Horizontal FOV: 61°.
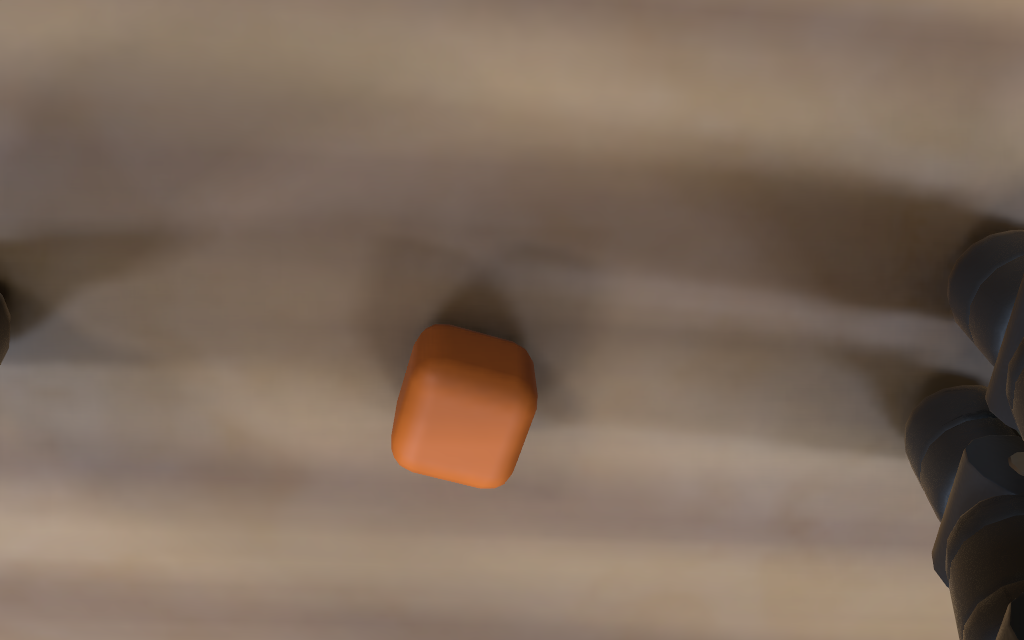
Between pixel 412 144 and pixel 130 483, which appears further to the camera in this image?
pixel 130 483

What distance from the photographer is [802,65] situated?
0.466 feet

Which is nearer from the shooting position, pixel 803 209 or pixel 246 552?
pixel 803 209

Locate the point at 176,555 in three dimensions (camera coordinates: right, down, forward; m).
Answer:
(-0.068, 0.048, 0.177)

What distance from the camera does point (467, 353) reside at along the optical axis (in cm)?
14.6

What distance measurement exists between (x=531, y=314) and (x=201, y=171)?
0.202 feet

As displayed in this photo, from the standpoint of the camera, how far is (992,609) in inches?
4.41

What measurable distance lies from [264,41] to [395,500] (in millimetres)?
89

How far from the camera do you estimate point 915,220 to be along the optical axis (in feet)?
0.50

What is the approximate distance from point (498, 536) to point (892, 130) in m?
0.11

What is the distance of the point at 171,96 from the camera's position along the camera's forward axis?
14.0 cm

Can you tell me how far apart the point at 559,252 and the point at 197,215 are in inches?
2.45

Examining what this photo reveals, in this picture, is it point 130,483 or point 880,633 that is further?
point 880,633

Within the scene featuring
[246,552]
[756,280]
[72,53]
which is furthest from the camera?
[246,552]

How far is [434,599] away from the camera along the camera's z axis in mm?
184

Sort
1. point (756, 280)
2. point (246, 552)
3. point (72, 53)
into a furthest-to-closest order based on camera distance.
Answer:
point (246, 552), point (756, 280), point (72, 53)

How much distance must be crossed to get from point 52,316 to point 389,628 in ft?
0.30

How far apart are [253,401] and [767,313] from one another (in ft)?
0.32

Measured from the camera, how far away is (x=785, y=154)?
14.8 centimetres

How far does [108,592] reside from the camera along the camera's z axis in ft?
0.59

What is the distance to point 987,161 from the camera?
15.0 centimetres

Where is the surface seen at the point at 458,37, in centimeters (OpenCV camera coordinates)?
(-0.8, -4.5, 13.8)

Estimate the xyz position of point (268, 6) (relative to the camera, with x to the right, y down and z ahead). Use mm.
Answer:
(-38, -49, 135)
